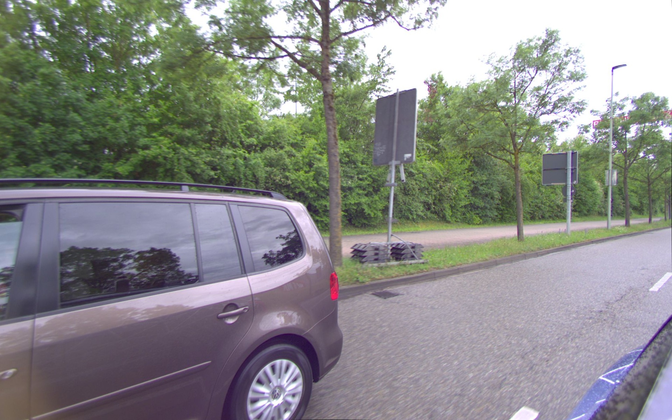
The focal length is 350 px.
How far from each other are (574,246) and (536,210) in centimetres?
2046

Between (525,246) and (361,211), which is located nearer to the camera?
(525,246)

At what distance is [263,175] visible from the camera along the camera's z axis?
1305 cm

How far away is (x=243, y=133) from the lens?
14.4 m

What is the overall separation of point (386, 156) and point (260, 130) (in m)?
8.04

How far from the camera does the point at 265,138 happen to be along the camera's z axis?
48.3 feet

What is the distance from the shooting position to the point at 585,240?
1535cm

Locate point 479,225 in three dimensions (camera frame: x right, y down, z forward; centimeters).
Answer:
(979, 126, 2295)

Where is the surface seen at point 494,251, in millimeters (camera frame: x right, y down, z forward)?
(4941, 1313, 10529)

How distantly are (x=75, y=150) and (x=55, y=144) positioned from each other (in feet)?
1.73

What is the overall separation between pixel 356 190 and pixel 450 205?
894 centimetres

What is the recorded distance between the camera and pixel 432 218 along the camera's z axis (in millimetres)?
23345

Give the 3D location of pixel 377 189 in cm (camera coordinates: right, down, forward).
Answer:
(255, -87, 1910)

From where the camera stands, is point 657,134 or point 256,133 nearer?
point 256,133

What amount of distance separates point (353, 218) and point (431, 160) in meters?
7.27

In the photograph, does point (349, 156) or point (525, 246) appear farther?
point (349, 156)

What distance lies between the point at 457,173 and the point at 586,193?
88.9 ft

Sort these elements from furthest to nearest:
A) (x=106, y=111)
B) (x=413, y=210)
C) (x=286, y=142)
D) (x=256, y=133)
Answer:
(x=413, y=210) → (x=286, y=142) → (x=256, y=133) → (x=106, y=111)

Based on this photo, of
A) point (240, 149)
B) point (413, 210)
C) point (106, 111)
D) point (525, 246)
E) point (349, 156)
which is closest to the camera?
point (106, 111)

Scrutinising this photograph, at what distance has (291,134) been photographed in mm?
16026

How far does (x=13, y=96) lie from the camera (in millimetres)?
9102

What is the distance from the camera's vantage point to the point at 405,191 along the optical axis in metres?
21.6

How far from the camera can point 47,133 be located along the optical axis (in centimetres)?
952
